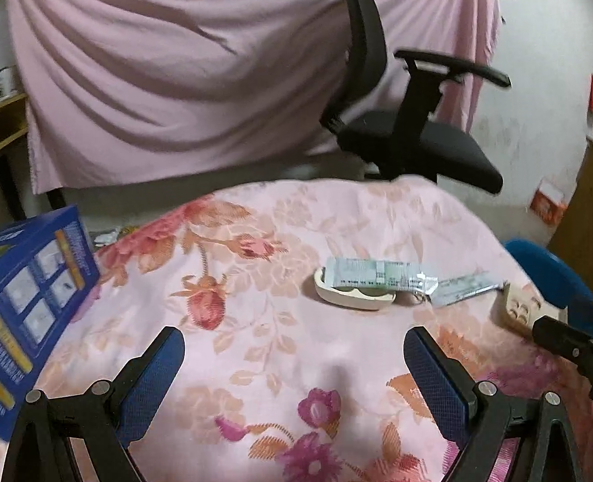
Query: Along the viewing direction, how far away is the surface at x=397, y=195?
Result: 26.1 cm
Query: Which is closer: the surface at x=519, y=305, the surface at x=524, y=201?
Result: the surface at x=519, y=305
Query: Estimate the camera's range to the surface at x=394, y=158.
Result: 51.6 cm
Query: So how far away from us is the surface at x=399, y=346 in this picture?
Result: 14.9 cm
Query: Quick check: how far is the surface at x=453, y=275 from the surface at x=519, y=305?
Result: 6.8 cm
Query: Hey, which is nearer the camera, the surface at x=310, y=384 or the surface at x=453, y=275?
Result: the surface at x=310, y=384
